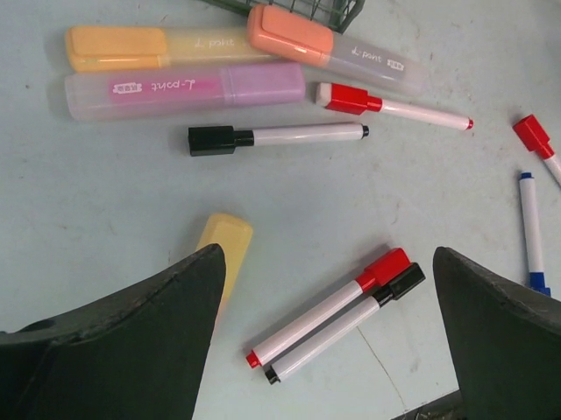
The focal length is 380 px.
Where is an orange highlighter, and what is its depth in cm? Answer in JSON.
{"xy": [291, 37], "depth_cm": 19.9}
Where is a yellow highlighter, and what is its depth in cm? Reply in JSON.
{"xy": [105, 48], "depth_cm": 18.0}
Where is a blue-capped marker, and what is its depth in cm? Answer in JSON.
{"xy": [534, 244], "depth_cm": 26.2}
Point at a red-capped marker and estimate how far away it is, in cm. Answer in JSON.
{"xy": [529, 129], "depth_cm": 27.2}
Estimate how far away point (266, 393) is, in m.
0.197
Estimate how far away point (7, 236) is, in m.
0.171
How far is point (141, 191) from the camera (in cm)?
19.2
